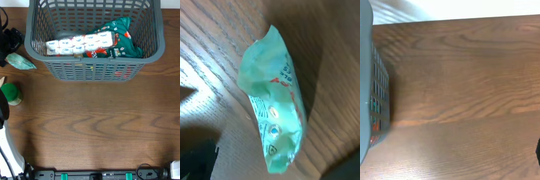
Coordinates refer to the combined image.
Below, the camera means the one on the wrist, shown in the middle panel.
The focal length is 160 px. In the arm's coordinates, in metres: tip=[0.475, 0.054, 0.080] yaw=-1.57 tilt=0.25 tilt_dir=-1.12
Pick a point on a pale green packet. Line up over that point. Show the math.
Pale green packet: pixel (274, 115)
Spot straight below the gripper: (282, 114)
Offset right in the picture ~ -0.006 m
Offset up in the picture ~ -0.007 m
Picture right, in the arm's axes = (cos(yaw), sin(yaw)) = (cos(-1.57), sin(-1.57)) = (0.001, -1.000)
Picture up, in the arm's axes = (-sin(yaw), cos(yaw)) = (1.000, 0.001)
Move = offset right * picture right + offset up * picture up = -0.006 * (0.001, -1.000) + (-0.007) * (1.000, 0.001) = (-0.007, 0.006) m
New position = tip + move = (0.475, 0.054) + (-0.007, 0.006) = (0.468, 0.060) m
Distance to move = sqrt((-0.007)**2 + 0.006**2) = 0.009 m
Lined up before the move (within 0.02 m)? 0.009 < 0.02, so yes
